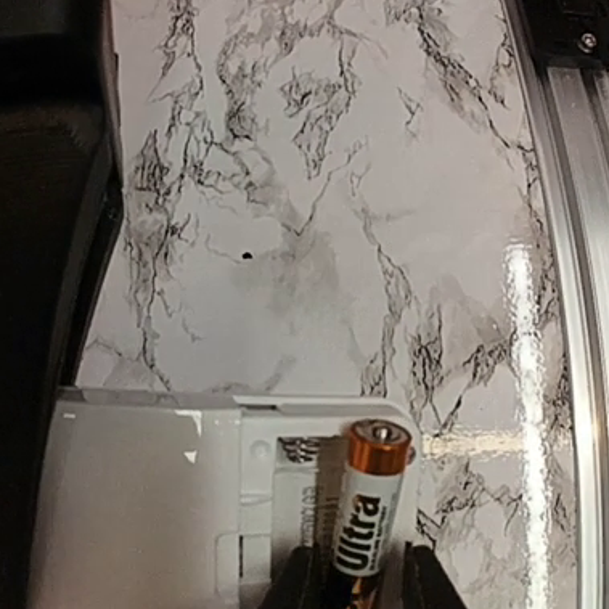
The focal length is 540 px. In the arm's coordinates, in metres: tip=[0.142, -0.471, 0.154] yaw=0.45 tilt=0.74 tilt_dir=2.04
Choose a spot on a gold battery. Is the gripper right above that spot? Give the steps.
Gold battery: at (376, 444)
Where the gripper would land: (362, 569)
Offset right in the picture ~ 0.003 m
Offset up in the picture ~ 0.024 m
Picture right, in the arm's axes = (cos(yaw), sin(yaw)) = (cos(0.45), sin(0.45)) = (0.900, 0.435)
Picture up, in the arm's axes = (-sin(yaw), cos(yaw)) = (-0.435, 0.900)
Move = offset right * picture right + offset up * picture up = 0.003 * (0.900, 0.435) + 0.024 * (-0.435, 0.900) = (-0.008, 0.023) m
New position = tip + move = (0.142, -0.471) + (-0.008, 0.023) = (0.134, -0.448) m
Length of the move = sqrt((-0.008)**2 + 0.023**2) = 0.024 m
Lined up (within 0.02 m)? 0.024 >= 0.02, so no
